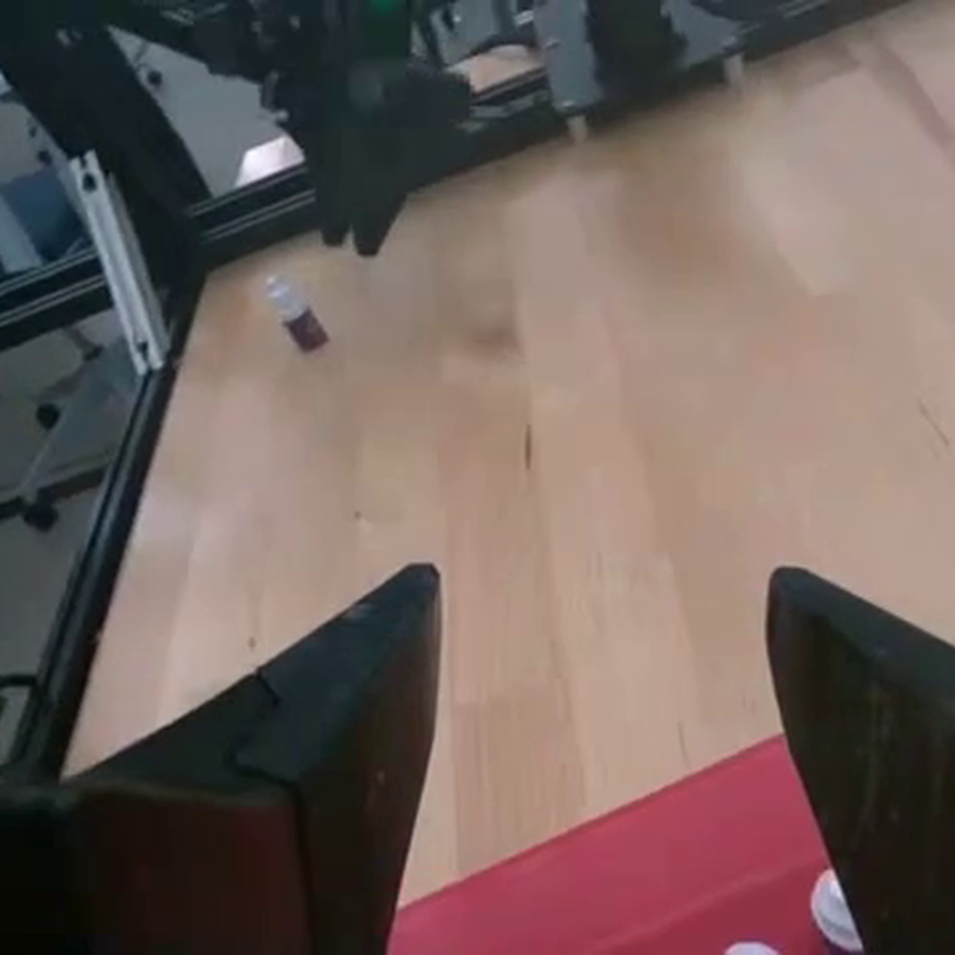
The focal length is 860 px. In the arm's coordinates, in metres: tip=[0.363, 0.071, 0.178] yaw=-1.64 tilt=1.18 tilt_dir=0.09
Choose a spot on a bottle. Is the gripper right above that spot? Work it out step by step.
Bottle: at (295, 309)
Going straight down, the gripper lands: below the image
Offset right in the image ~ -0.212 m
Offset up in the image ~ 0.368 m
Image right, in the arm's axes = (cos(yaw), sin(yaw)) = (cos(-1.64), sin(-1.64)) = (-0.069, -0.998)
Image up, in the arm's axes = (-sin(yaw), cos(yaw)) = (0.998, -0.069)
Move = offset right * image right + offset up * image up = -0.212 * (-0.069, -0.998) + 0.368 * (0.998, -0.069) = (0.382, 0.186) m
Goal = tip + move = (0.363, 0.071) + (0.382, 0.186) = (0.745, 0.257) m
Length of the move = sqrt(0.382**2 + 0.186**2) = 0.425 m
Lined up (within 0.02 m)? 0.425 >= 0.02, so no
